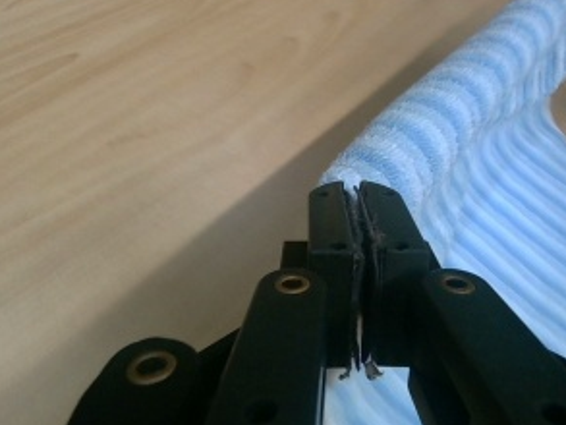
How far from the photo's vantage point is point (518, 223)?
242 mm

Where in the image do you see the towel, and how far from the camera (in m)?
(481, 99), 0.177 m

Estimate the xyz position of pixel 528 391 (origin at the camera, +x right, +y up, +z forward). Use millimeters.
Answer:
(30, -22, 49)

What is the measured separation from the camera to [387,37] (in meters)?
0.297

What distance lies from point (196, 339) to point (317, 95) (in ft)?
0.519

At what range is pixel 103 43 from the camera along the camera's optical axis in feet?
0.787

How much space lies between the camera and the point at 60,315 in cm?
17.5

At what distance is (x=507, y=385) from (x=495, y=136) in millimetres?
248

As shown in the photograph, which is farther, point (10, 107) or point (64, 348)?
point (10, 107)

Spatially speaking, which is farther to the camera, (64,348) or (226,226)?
(226,226)

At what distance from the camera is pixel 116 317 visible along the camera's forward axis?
0.587 ft

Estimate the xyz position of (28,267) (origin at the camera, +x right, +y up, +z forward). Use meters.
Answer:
(-0.105, -0.023, 0.180)

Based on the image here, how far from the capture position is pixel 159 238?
19.7 cm

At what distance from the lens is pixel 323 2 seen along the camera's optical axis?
29.9 centimetres

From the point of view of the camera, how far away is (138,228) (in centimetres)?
19.7

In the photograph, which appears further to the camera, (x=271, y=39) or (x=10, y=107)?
(x=271, y=39)

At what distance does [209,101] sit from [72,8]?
0.320 feet

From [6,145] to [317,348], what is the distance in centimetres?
20.1
